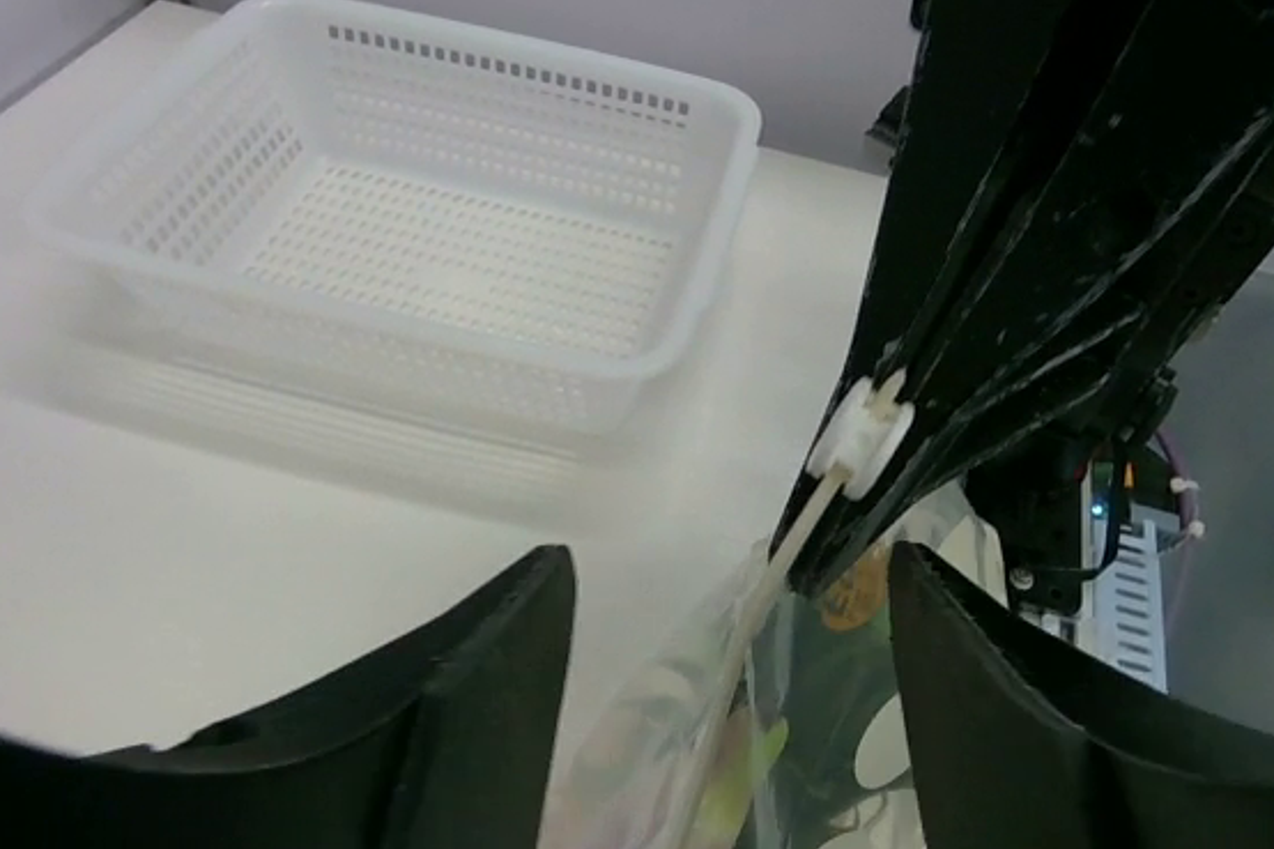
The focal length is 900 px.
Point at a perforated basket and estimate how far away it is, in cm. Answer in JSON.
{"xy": [451, 222], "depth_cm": 62.2}
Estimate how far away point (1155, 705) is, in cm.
8.2
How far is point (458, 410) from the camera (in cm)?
51.0
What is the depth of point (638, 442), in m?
0.527
